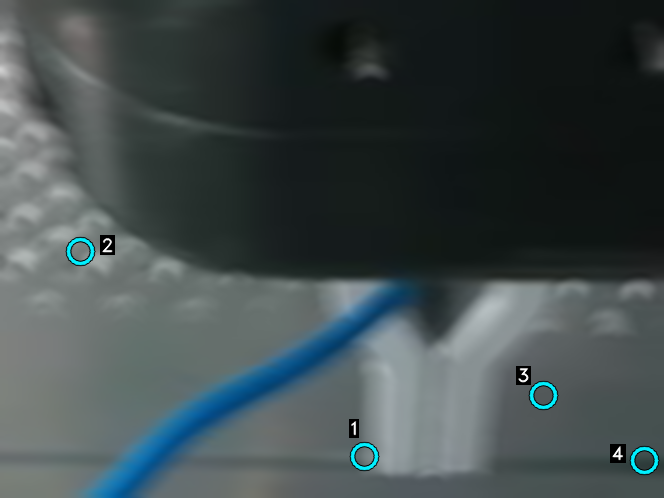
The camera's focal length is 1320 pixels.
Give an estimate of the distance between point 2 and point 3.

13.4 cm.

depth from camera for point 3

35.4 cm.

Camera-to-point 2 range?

37.1 cm.

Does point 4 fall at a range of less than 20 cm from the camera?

No.

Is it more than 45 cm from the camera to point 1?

No.

